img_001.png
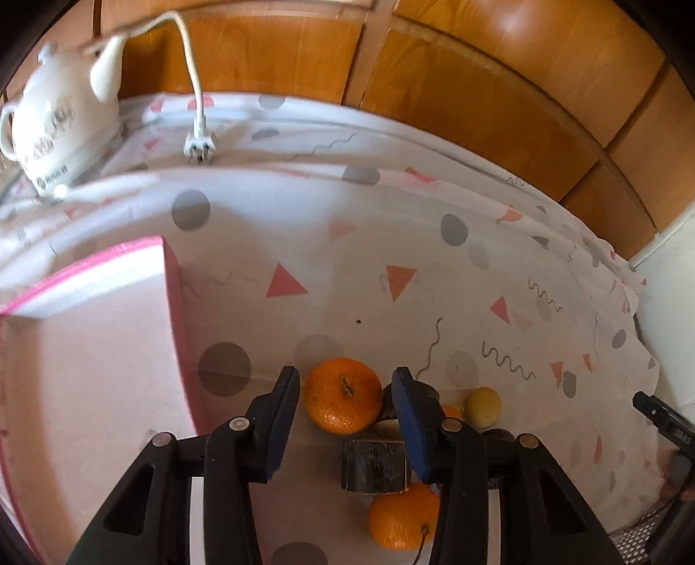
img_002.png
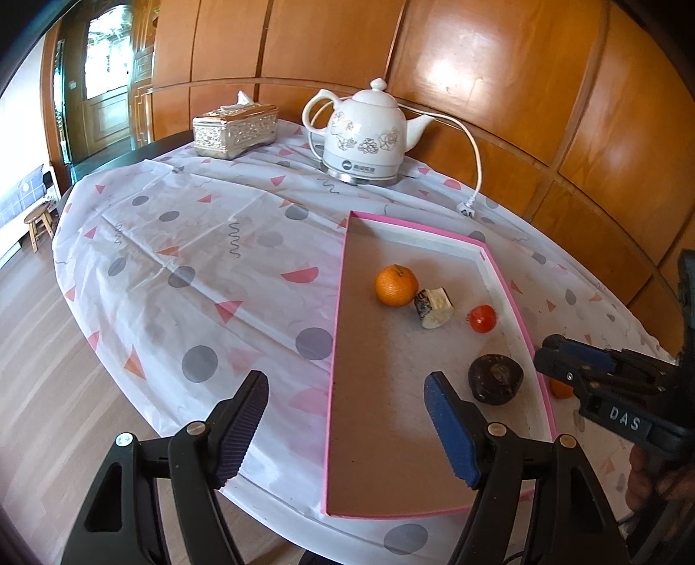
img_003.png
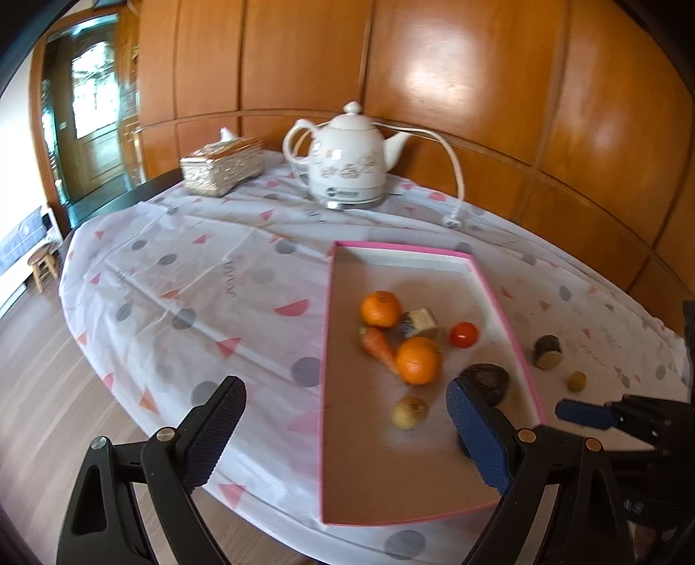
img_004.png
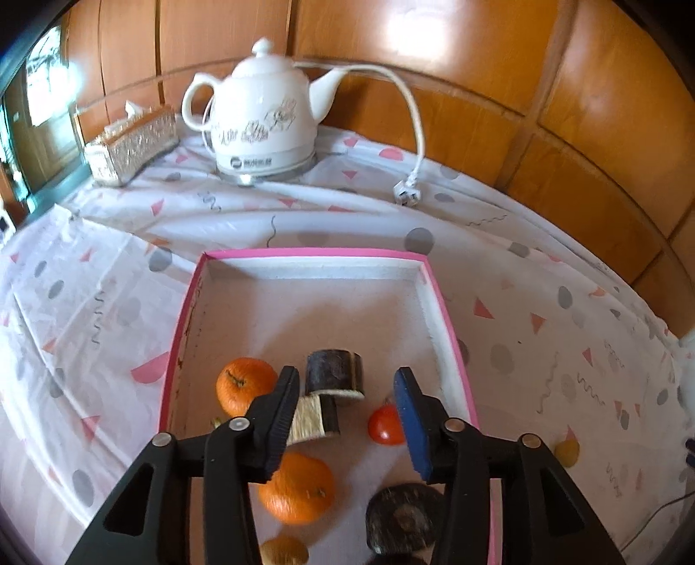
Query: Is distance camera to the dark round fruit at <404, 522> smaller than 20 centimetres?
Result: Yes
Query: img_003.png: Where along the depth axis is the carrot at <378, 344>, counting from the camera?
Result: 23.2 centimetres
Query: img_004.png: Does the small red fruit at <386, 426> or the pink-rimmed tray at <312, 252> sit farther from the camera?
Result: The pink-rimmed tray
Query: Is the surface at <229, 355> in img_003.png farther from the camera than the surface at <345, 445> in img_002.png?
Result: Yes
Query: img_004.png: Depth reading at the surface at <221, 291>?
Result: 20.5 centimetres
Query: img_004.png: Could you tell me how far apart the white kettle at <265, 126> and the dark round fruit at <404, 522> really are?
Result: 37.7 centimetres
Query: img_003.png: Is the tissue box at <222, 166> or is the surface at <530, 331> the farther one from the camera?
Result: The tissue box at <222, 166>
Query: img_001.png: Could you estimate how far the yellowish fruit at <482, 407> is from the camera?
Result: 14.7 centimetres
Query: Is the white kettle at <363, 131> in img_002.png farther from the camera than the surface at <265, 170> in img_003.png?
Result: No
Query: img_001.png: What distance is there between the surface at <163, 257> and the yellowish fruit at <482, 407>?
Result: 21.0 centimetres
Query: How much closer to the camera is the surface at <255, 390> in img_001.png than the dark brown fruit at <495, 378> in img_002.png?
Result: 5.2 centimetres
